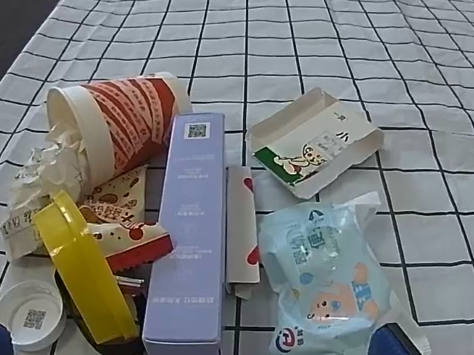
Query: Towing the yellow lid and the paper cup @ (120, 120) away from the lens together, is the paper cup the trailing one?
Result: no
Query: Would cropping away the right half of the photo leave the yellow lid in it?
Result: yes
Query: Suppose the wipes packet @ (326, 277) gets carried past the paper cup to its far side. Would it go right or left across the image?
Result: left
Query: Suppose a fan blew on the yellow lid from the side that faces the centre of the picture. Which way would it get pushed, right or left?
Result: left
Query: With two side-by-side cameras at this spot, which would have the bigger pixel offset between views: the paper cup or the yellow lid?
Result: the yellow lid
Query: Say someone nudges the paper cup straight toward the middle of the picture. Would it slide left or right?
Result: right
